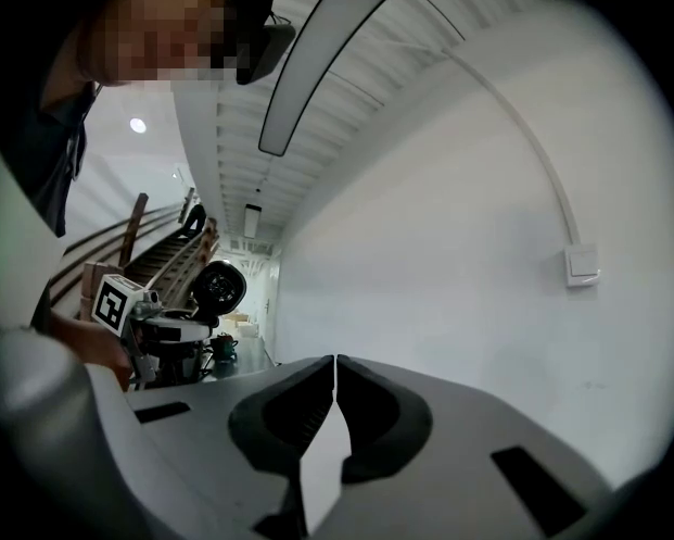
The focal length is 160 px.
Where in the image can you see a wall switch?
(582, 266)

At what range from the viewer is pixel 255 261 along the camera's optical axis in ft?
15.769

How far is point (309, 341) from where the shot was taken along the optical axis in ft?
4.589

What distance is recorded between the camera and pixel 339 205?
1.241m

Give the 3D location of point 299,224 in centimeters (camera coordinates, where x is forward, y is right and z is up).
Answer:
(221.3, -53.1, 63.7)

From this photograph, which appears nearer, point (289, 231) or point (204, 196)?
point (204, 196)

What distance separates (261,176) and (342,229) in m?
1.366

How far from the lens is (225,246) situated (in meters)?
4.078

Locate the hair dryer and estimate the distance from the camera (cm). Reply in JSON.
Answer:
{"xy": [218, 288], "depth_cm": 22.4}

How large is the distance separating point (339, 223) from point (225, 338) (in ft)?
9.075

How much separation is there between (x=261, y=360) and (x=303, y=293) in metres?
2.356

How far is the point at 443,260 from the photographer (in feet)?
1.683

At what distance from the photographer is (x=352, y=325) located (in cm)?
92.5

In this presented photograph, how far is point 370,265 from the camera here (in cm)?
85.8

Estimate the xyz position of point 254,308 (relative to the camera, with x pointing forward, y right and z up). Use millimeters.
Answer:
(5062, -2758, -1262)

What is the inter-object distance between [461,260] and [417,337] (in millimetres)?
326

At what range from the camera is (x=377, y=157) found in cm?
88.6

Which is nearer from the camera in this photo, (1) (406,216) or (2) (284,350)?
(1) (406,216)
